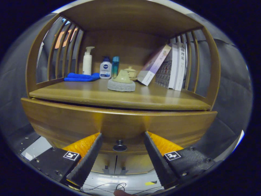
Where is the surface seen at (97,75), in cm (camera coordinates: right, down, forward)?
(-17.0, -13.5, 41.4)

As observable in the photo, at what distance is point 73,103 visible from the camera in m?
0.14

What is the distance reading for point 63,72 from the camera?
0.933 feet

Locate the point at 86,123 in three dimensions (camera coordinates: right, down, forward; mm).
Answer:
(-71, 48, 125)

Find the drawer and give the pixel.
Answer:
(61, 120)

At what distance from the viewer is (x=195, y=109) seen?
0.17 meters

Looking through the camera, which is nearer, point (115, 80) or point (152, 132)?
point (152, 132)

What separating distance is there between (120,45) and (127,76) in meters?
0.34

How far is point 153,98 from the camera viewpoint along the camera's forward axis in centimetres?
18.8

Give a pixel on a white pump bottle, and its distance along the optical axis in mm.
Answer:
[87, 61], 351 mm

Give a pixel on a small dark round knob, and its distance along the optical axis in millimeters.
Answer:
(119,146), 128 millimeters

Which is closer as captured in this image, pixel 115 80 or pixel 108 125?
pixel 108 125

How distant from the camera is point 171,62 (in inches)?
12.58

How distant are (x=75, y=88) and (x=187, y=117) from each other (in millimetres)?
274

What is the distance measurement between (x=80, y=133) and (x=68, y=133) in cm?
2.9

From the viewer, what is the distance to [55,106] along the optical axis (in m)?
0.11

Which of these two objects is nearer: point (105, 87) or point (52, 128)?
point (52, 128)

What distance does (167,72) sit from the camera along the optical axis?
1.179 ft

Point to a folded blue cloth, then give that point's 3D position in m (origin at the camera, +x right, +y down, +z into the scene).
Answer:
(81, 77), at (-0.200, -0.101, 0.313)

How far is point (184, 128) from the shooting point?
0.15 metres

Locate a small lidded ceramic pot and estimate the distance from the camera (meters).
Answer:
(131,72), 0.395 meters

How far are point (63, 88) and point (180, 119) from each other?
0.968 feet

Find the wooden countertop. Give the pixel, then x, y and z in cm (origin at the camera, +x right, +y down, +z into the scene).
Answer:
(82, 95), at (-9.2, -0.6, 15.2)
